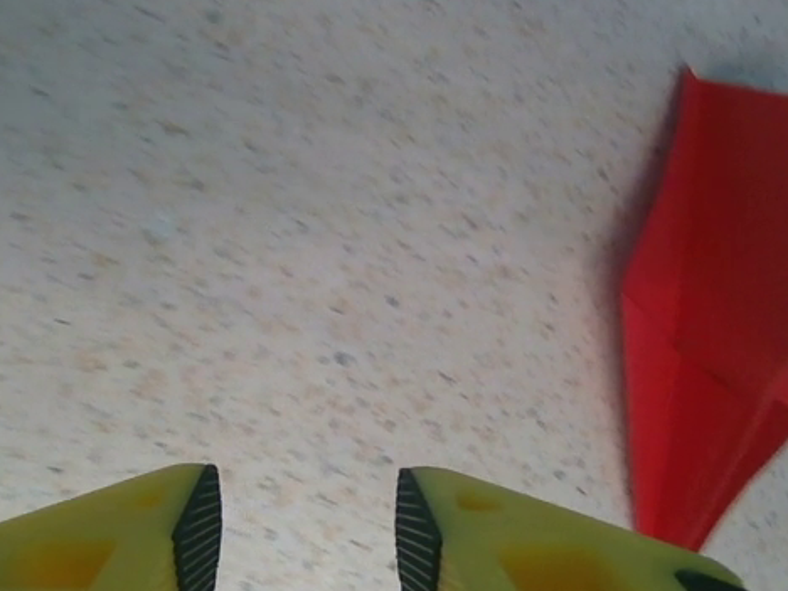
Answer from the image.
For alignment with the plane near (729, 342), what lateral step should the arm take? Use a full sentence.
Seen from the wrist camera, the plane near (729, 342) is offset from the fingertips by 6.1 inches to the right.
Tool tip moves 11 inches along its heading. Still short of the plane near (729, 342) afterwards?
no
